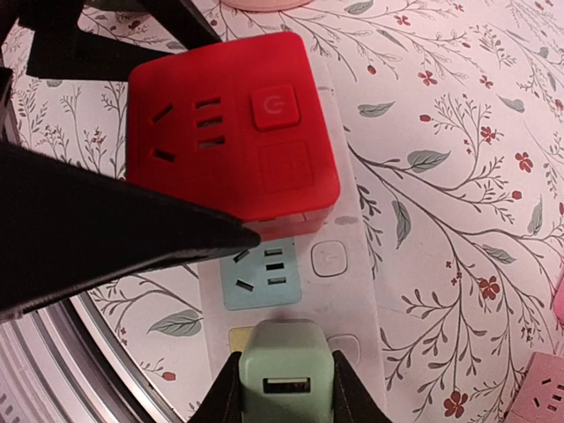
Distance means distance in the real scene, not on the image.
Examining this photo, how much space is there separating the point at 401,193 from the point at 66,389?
0.835 feet

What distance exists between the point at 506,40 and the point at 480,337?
253 mm

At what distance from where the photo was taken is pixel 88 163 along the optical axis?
180mm

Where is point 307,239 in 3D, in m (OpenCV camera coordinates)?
(0.011, 0.013, 0.130)

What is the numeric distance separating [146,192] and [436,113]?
7.52 inches

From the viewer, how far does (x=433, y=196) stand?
16.3 centimetres

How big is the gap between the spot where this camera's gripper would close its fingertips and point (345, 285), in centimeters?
4.8

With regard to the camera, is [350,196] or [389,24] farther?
[389,24]

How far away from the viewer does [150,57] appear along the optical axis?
0.09 metres

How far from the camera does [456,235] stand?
15.7 centimetres

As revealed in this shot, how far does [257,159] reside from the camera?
7.7 cm

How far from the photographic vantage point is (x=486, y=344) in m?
0.14

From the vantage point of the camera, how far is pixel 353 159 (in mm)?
171

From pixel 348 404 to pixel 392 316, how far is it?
0.10 meters

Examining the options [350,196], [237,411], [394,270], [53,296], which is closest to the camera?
[53,296]

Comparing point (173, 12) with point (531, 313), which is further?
point (531, 313)

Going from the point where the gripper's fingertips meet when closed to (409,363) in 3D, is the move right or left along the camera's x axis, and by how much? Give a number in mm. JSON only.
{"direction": "right", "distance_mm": 69}

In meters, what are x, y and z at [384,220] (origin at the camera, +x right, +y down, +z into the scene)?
(0.057, 0.006, 0.161)

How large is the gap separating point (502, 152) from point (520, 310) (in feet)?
0.35

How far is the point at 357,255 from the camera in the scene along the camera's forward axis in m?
0.13

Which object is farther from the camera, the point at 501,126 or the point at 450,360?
the point at 501,126

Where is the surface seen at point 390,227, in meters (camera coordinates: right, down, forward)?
(0.060, 0.010, 0.160)

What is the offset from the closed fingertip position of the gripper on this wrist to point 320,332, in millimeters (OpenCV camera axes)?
(11, -12, 1)

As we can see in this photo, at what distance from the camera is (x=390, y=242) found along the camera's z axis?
15.8cm

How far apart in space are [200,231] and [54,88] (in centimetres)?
26.5

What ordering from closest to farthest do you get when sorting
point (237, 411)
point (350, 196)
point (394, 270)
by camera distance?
point (237, 411) < point (350, 196) < point (394, 270)

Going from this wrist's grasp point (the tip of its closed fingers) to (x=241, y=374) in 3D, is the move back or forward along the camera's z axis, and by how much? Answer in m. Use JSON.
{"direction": "back", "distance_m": 0.020}
